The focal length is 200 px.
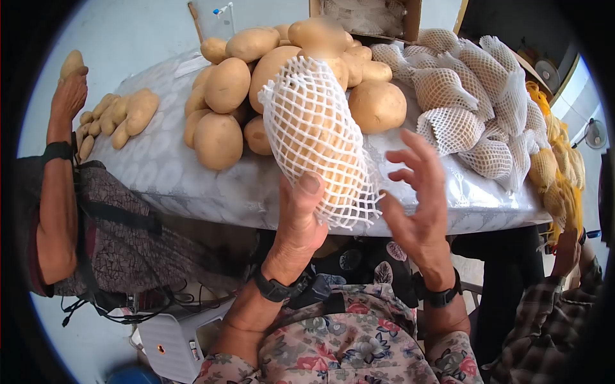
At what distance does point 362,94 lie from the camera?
0.260m

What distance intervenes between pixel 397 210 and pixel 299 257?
11.5 cm

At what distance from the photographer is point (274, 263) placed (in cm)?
21.2

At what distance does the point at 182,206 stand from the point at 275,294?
256mm

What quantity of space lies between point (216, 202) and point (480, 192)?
1.523 feet

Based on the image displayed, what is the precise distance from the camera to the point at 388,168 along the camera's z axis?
0.958 ft

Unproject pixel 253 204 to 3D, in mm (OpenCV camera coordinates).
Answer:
(-94, 10, 293)

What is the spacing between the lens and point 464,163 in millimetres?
288

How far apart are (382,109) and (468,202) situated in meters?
0.211

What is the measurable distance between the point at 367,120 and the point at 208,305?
0.804 metres

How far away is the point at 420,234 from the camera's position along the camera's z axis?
172 mm

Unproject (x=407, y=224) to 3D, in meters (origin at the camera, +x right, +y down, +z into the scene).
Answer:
(0.092, 0.027, 0.179)

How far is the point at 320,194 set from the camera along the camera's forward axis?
155 mm

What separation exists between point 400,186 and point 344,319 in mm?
223

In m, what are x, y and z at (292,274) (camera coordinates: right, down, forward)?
(-0.027, 0.093, 0.226)

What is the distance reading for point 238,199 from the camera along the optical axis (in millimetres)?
293

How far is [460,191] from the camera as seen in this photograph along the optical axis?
0.266 metres

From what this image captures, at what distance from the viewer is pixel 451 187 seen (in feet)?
0.892
